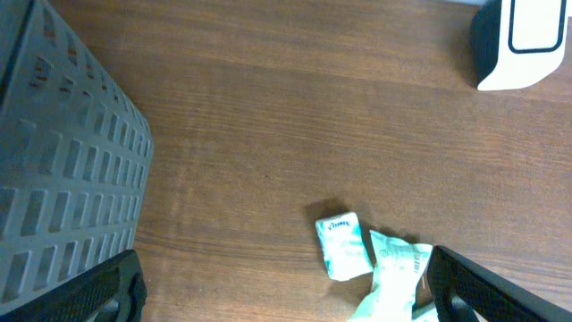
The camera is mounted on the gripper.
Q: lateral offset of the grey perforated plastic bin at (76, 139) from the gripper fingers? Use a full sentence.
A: Taken left-right from the claw, the grey perforated plastic bin at (76, 139) is located 6.1 inches left.
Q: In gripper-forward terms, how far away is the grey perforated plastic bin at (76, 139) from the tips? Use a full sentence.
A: Along the gripper's pointing direction, the grey perforated plastic bin at (76, 139) lies ahead of the fingertips by 5.0 inches.
